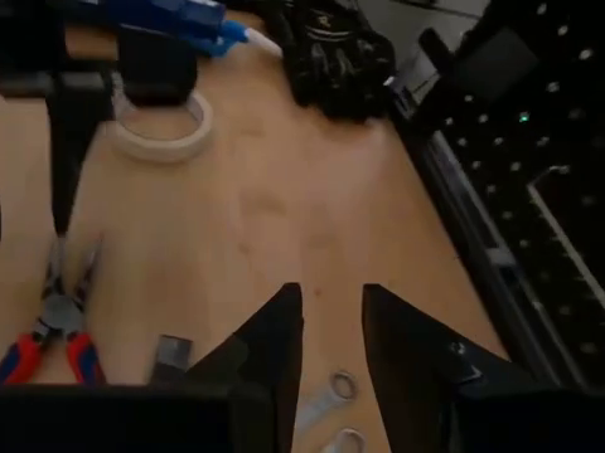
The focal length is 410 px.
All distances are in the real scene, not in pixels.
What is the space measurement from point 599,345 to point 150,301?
340 millimetres

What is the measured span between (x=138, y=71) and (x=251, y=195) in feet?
0.62

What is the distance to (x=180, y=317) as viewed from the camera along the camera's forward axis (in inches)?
11.63

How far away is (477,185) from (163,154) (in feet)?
1.02

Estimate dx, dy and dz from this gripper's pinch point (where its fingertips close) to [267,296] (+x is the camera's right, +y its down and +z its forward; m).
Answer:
(-0.035, 0.037, 0.218)

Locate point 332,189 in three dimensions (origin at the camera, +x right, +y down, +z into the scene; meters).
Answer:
(0.030, -0.038, 0.421)

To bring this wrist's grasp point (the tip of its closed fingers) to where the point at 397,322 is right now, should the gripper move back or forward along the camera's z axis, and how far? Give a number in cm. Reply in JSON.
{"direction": "back", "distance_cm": 2.9}

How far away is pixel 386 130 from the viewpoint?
51.1 cm

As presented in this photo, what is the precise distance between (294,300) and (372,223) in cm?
32.4

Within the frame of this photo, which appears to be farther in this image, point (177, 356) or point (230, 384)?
point (177, 356)

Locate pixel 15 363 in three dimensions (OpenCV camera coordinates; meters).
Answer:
(-0.169, 0.080, 0.233)

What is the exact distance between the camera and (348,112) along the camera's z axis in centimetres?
49.0

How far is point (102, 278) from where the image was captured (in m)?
0.29

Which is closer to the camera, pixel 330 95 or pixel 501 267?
pixel 501 267

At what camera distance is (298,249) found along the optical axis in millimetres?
363

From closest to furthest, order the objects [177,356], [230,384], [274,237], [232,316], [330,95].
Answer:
[230,384] < [177,356] < [232,316] < [274,237] < [330,95]

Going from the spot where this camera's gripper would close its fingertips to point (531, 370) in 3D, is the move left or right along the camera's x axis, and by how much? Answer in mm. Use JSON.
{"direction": "right", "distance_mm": 186}

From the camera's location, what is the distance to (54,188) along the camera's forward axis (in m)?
0.21

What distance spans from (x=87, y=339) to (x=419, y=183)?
365mm

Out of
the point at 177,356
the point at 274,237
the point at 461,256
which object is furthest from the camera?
the point at 461,256

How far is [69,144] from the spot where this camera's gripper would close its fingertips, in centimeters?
17.5

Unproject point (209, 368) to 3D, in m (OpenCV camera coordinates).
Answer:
(-0.014, 0.022, 0.062)

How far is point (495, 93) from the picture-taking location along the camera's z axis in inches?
14.99

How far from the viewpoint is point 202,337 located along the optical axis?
29.1 cm

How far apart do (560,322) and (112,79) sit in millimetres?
376

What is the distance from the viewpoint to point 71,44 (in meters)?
0.43
